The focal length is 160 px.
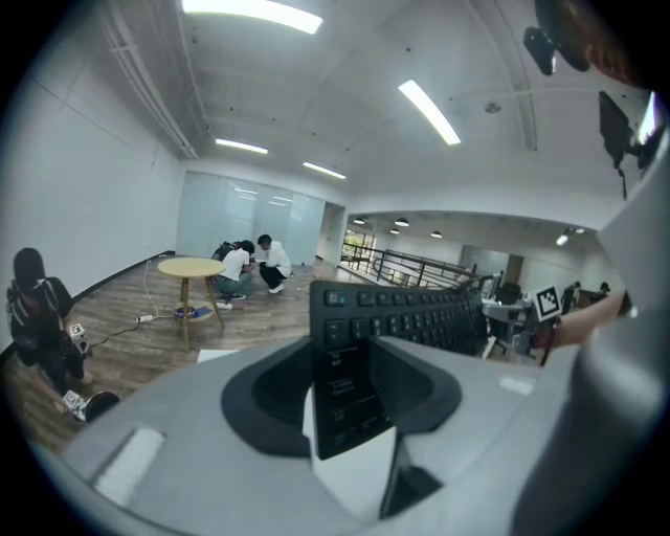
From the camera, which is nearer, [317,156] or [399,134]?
[399,134]

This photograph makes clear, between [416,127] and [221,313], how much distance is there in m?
4.161

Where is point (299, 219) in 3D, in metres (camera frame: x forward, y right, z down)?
(4.354, -0.960, -1.283)

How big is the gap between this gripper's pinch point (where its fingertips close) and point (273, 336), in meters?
1.587

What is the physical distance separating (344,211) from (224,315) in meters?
4.460

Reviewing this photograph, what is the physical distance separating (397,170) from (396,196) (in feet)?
2.355

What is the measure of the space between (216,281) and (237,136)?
3.564m

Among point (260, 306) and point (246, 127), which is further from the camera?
point (246, 127)

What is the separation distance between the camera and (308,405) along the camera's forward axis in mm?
266

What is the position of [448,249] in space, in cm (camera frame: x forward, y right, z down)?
(579.3, 479.0, -62.1)

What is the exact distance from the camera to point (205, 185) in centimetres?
294.3

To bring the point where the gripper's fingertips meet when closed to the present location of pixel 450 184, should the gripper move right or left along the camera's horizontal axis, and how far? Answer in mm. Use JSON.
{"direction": "right", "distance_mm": 2242}

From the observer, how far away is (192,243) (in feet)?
10.060

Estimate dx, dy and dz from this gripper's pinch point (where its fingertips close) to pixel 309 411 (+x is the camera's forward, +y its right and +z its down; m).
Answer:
(0.141, -0.057, 0.245)

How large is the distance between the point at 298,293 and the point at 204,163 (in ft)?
12.533

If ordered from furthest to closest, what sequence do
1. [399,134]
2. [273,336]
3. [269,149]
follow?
[269,149] > [399,134] > [273,336]

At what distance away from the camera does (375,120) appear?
2.310 meters

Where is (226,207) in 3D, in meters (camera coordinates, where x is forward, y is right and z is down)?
(3.332, -2.613, -1.386)

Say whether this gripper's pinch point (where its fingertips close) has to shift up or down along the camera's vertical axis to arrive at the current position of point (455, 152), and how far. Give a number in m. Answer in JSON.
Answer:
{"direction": "up", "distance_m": 2.184}

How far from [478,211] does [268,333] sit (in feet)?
11.767

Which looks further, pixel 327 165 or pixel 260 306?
pixel 327 165

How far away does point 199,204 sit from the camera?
9.753 ft

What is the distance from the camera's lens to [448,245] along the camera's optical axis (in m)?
5.798

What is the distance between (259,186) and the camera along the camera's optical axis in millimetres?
3602

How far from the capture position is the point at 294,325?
1.693 metres

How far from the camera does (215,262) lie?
123.5cm

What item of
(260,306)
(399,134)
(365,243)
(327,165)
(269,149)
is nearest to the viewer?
(260,306)
